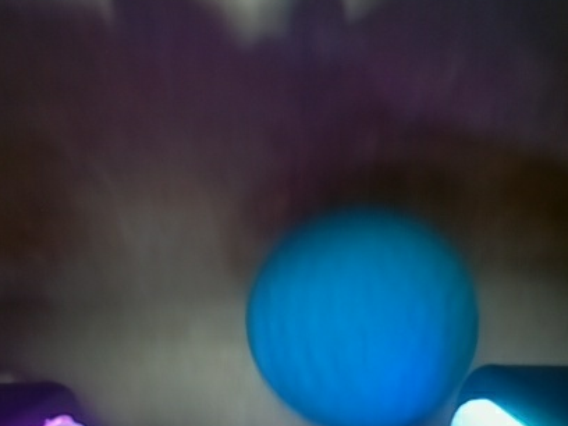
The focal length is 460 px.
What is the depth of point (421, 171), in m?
0.088
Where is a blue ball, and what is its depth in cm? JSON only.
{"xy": [361, 319], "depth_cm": 7.0}
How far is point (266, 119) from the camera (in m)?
0.081
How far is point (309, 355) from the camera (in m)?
0.072
